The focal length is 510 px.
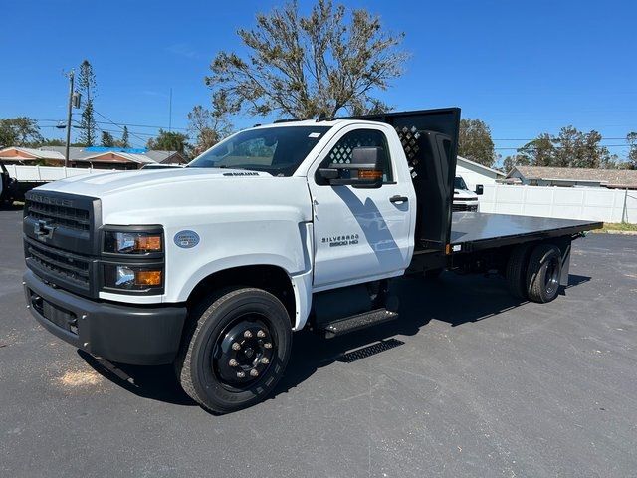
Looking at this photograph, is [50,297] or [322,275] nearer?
[50,297]

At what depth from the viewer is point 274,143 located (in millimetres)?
4746

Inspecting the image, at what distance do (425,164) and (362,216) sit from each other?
1276mm

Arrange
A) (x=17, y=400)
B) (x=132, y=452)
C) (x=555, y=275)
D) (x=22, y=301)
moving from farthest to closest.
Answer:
(x=555, y=275)
(x=22, y=301)
(x=17, y=400)
(x=132, y=452)

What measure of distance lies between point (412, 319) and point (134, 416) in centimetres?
378

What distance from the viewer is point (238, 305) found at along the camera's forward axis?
11.9 feet

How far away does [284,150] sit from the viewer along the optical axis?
14.9 ft

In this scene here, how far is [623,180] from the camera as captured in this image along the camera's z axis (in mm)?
63344

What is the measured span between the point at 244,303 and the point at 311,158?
135cm

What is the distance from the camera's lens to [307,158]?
4.24 meters

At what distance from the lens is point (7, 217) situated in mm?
17344

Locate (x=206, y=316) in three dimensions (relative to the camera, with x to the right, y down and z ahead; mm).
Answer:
(-774, 533, 3514)

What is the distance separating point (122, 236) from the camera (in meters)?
3.16

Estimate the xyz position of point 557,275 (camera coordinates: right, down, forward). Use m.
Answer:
(3.66, 0.56, 7.77)

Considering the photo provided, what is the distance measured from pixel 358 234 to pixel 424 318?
2.49m

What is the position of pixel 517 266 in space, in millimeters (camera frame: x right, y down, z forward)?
(2880, 397, 7375)

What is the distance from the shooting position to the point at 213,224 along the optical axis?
11.2 feet

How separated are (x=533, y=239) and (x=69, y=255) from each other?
228 inches

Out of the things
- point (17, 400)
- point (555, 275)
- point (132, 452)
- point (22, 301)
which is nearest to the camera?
point (132, 452)

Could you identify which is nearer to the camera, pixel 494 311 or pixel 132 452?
pixel 132 452

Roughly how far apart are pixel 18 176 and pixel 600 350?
36092 millimetres

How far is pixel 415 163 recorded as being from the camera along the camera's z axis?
551 centimetres

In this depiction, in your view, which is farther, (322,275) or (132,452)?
(322,275)
